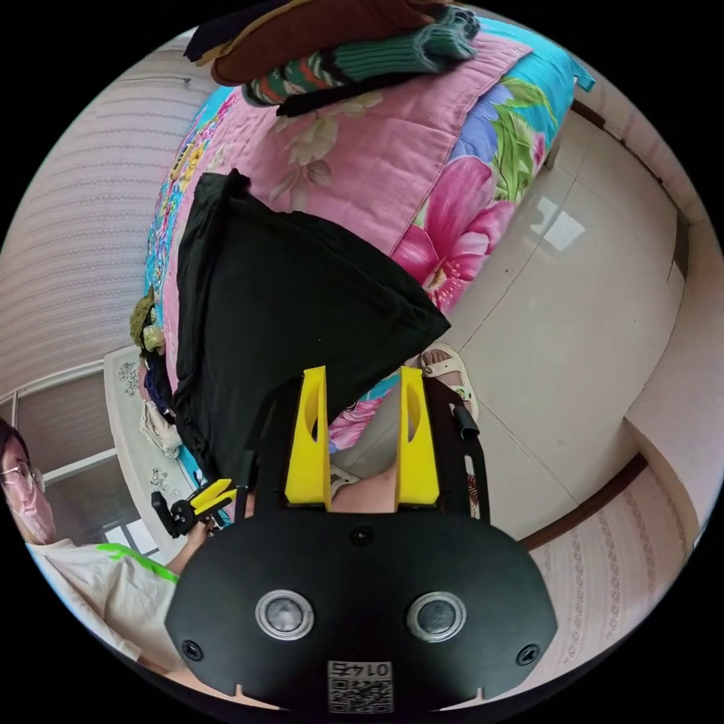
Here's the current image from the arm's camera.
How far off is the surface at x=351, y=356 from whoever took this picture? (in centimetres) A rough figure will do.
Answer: 22
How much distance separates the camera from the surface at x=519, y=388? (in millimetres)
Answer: 625
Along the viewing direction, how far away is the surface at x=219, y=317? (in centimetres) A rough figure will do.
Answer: 32
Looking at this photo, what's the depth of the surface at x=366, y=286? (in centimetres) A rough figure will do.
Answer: 18
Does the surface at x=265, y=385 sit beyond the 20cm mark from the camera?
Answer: yes
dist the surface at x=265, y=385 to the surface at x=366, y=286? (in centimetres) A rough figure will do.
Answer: 20
